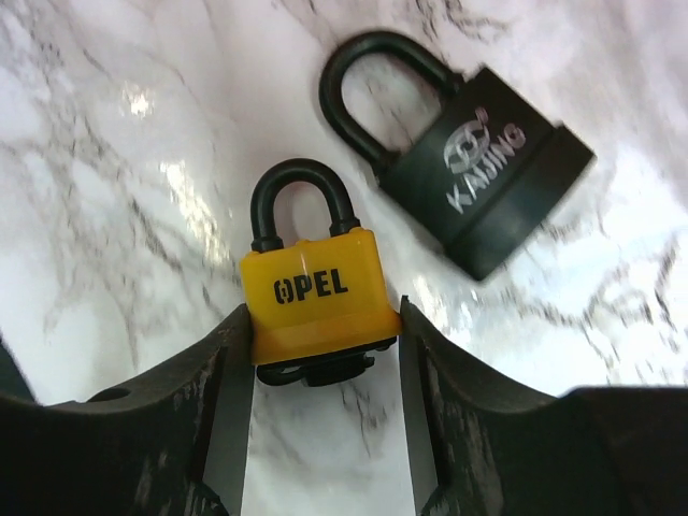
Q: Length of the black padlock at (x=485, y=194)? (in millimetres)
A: 86 millimetres
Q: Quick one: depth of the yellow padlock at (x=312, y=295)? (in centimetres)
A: 13.0 centimetres
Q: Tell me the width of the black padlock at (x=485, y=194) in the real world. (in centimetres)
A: 5.1 centimetres
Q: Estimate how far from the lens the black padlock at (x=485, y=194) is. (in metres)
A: 0.130 metres
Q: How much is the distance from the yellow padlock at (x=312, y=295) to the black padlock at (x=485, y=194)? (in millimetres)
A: 62 millimetres
